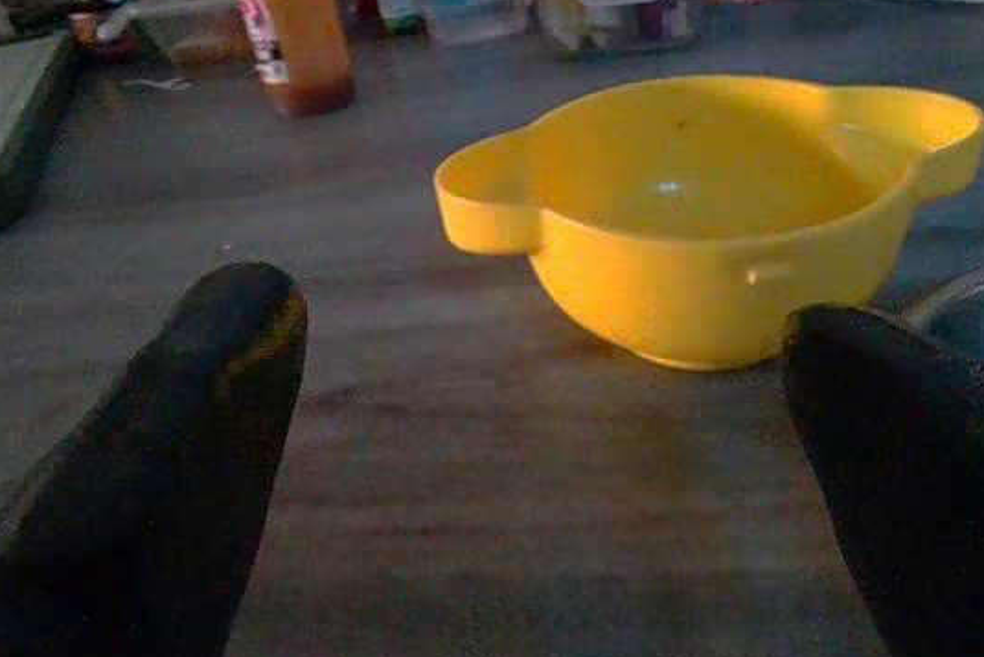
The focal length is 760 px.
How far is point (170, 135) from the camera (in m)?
0.426
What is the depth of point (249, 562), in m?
0.083
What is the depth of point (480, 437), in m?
0.195
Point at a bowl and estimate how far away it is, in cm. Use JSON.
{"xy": [681, 210], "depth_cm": 23.8}
